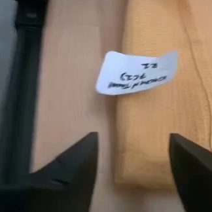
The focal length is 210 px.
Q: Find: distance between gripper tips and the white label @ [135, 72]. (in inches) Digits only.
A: 2.0
